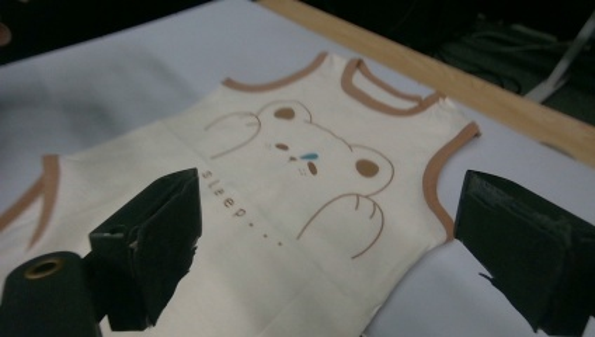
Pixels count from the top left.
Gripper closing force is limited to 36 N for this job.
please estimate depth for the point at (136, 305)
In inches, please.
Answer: 2.4 in
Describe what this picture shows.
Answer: A cream sleeveless baby garment with brown trim and a sleepy bear drawing lies on a pale table, with dark gripper fingers in the foreground.
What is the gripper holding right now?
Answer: Nothing, it looks open and empty
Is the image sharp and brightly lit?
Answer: No, it is rather dim and somewhat soft or blurry.
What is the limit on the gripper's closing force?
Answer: The closing force is limited to 36 N.
